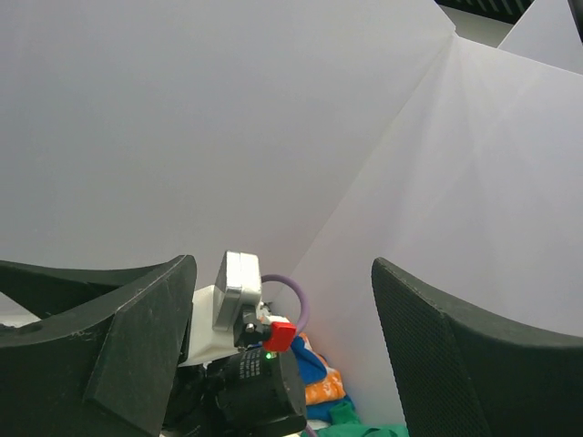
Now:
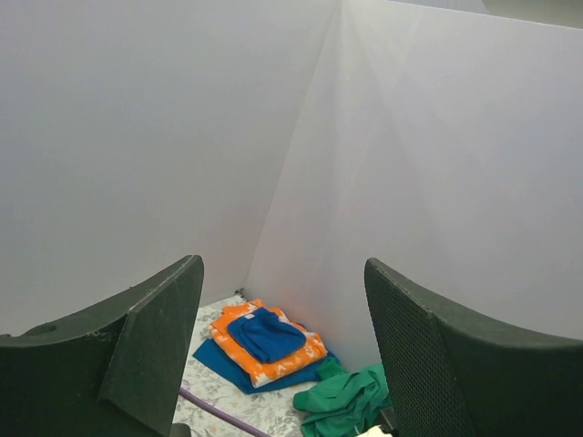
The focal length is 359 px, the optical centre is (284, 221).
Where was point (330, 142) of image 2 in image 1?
[403, 179]
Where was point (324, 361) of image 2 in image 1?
[339, 404]
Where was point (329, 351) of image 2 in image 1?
[346, 394]
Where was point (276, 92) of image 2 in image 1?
[362, 117]
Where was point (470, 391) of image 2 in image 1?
on the gripper
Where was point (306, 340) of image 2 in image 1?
[326, 375]
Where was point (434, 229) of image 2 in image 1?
[498, 299]
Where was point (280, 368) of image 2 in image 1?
hidden
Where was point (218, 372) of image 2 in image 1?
hidden
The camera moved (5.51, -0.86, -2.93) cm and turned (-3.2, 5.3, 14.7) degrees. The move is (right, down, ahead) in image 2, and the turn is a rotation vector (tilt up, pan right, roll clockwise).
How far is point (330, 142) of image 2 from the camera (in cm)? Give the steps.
In image 1: (403, 179)
Lens distortion: small
With the camera's turn undone = (403, 179) rotated by (3.2, -5.3, -14.7) degrees = (352, 136)
Parallax in x = 352 − 330 = 22 px
Pixels from centre = 352 − 284 = 68 px
Depth = (focal length × move right − pixels from centre × move ahead) / parallax = (359 × 5.51 − 68 × (-2.93)) / 22 = (1978.09 − (-199.24)) / 22 = 2177.33 / 22 = 99.0 cm
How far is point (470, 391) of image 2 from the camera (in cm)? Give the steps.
In image 1: it moves with the camera, so can't triangulate
Depth by eye ≈ 6.4 cm
